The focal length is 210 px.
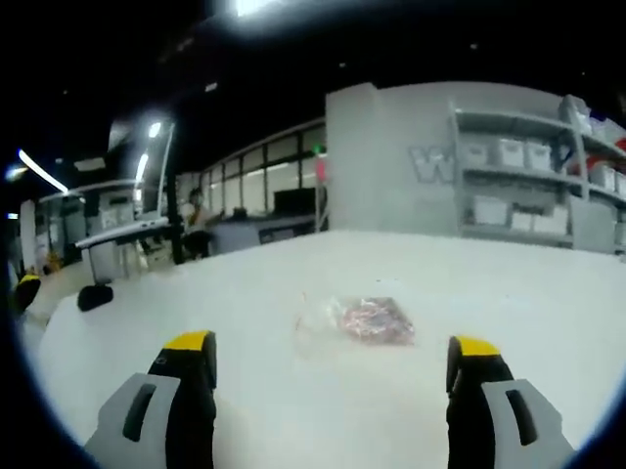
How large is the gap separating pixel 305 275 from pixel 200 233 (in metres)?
2.504

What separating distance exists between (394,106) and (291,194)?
199.9cm

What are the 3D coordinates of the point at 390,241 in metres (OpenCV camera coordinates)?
(0.246, -0.004, 0.772)

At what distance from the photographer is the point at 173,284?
1.133ft

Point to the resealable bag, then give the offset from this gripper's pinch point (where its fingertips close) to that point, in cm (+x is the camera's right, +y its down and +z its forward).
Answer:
(357,319), offset (2.7, 3.8, 11.4)

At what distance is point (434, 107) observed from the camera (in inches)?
76.40

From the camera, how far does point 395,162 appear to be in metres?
2.349

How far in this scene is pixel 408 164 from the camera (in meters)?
2.281

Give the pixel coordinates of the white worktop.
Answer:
[490,294]

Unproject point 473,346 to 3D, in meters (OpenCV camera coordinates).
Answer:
(0.075, 0.053, 0.076)

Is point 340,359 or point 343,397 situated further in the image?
point 340,359

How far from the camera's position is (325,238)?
884mm

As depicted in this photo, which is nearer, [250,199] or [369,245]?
[369,245]

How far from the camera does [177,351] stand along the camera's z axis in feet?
0.228

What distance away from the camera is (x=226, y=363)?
0.157 meters

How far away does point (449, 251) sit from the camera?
57.1 cm

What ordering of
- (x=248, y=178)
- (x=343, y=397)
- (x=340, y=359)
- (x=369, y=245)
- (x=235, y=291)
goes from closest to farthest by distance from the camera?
1. (x=343, y=397)
2. (x=340, y=359)
3. (x=235, y=291)
4. (x=369, y=245)
5. (x=248, y=178)

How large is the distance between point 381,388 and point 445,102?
2936 mm

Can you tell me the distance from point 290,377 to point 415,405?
0.104m
